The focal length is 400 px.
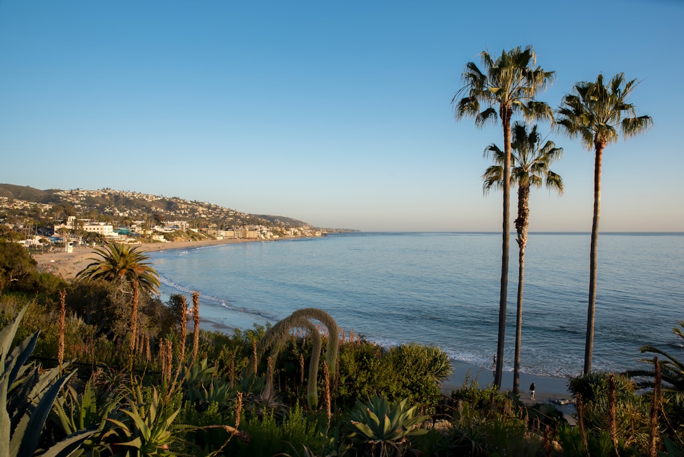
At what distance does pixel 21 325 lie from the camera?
27.3ft

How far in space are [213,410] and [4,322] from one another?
7.15 meters

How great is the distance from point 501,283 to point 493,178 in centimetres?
447

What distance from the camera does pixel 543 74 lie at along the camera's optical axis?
44.0ft

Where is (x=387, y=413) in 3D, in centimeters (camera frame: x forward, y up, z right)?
(423, -198, 49)

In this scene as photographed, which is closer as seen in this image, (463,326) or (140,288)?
(140,288)

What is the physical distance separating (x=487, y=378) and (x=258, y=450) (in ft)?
62.5

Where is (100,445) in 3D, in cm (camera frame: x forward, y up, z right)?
(238, -131, -145)

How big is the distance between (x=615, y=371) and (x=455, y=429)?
68.0ft

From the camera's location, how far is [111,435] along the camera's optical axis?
2.62 metres

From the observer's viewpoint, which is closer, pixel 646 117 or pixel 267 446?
pixel 267 446

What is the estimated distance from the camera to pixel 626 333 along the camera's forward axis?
89.1 ft

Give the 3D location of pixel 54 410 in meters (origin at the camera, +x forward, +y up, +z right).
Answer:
(2.60, -1.19, -1.89)

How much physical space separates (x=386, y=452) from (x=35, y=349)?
6747mm

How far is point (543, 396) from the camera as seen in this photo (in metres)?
17.0

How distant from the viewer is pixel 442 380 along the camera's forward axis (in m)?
12.9

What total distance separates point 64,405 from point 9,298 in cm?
1259

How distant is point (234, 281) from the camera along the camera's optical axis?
53.9 metres

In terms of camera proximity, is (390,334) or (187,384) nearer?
(187,384)

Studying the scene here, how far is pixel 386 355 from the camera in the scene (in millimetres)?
9781

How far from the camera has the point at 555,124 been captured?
570 inches

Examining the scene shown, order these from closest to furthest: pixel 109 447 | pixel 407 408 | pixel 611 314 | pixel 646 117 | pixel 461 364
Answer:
pixel 109 447 < pixel 407 408 < pixel 646 117 < pixel 461 364 < pixel 611 314

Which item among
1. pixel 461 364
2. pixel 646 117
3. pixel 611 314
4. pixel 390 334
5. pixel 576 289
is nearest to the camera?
pixel 646 117
